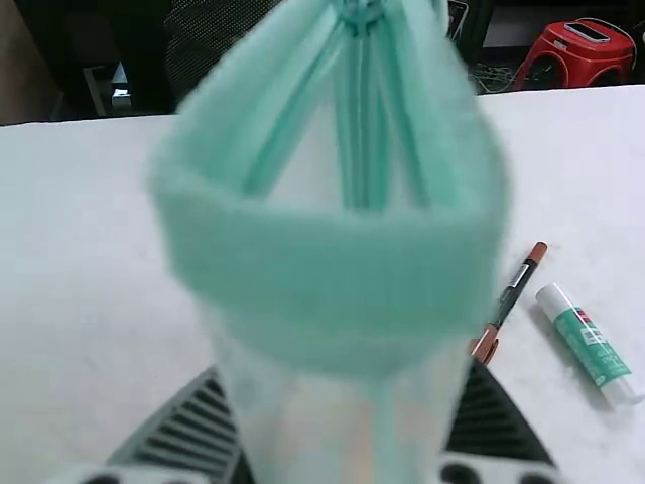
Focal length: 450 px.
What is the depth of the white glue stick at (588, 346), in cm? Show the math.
Physical size ≈ 2.0 cm
Edges: (575, 356), (603, 336)
Size in the image = √((603 − 575)² + (356 − 336)²) = 34 px
Depth = focal length × physical size ÷ size in the image = 450 × 2.0 ÷ 34 = 26.5 cm
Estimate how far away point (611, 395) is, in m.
0.249
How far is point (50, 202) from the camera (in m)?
0.358
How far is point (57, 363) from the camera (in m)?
0.260
